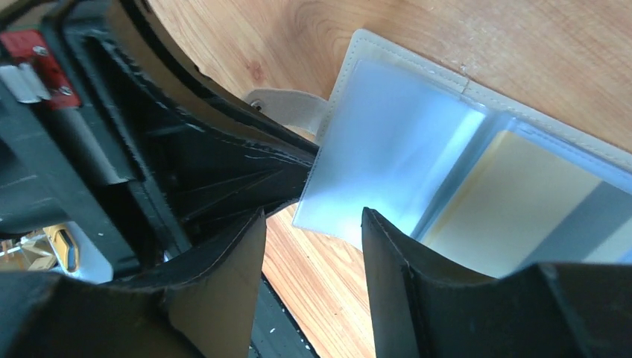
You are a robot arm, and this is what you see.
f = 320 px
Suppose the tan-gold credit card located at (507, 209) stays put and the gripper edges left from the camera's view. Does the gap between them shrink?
no

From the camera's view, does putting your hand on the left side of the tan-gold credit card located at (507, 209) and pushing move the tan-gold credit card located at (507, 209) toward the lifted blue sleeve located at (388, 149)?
no

